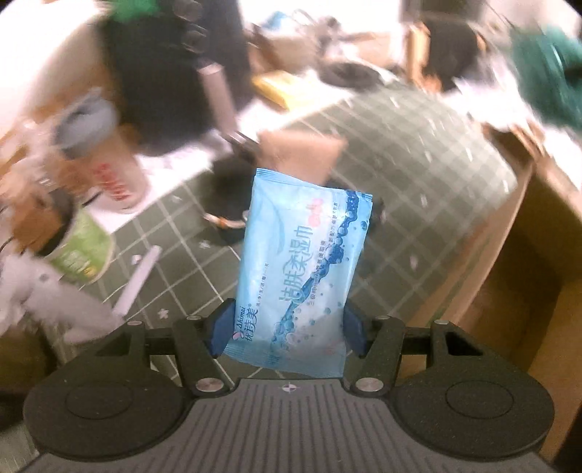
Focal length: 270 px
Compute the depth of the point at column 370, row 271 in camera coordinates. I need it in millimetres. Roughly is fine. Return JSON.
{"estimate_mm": 330}
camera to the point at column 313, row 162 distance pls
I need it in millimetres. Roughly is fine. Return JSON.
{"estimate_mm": 282}
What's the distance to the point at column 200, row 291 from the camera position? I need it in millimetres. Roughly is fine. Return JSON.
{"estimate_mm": 324}
